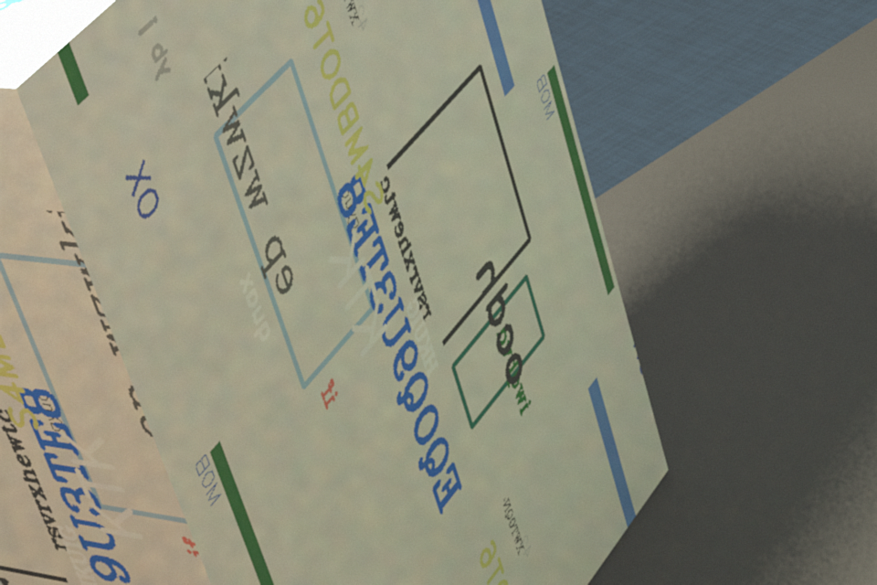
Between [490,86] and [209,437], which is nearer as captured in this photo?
[209,437]

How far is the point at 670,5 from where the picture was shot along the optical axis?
2337 millimetres

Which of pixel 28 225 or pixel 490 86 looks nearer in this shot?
pixel 28 225

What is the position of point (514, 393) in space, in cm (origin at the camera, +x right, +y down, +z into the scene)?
(1.8, 2.4, 63.7)

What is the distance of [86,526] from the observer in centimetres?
55.5

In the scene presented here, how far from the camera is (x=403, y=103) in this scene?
587 mm

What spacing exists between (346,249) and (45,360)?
77mm

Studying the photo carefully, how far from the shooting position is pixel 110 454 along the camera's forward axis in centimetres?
53.6

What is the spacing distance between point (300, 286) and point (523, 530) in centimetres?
11.3

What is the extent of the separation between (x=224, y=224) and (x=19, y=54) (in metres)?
0.06

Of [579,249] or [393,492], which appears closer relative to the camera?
[393,492]

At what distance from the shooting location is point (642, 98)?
221.4cm

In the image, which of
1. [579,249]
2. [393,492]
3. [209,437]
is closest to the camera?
[209,437]

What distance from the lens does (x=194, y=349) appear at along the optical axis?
0.53 m

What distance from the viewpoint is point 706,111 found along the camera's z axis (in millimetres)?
2168

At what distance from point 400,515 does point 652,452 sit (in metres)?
0.12

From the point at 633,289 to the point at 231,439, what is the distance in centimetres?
25.5

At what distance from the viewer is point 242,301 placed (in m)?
0.55

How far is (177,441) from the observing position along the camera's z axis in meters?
0.53

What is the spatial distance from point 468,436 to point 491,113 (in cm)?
7.4

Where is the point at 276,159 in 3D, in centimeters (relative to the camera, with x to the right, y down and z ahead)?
(-3.3, -2.7, 55.1)

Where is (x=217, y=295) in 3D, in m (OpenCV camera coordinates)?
(-0.044, 0.001, 0.539)

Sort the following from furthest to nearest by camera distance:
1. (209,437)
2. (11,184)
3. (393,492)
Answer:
(393,492) > (209,437) > (11,184)
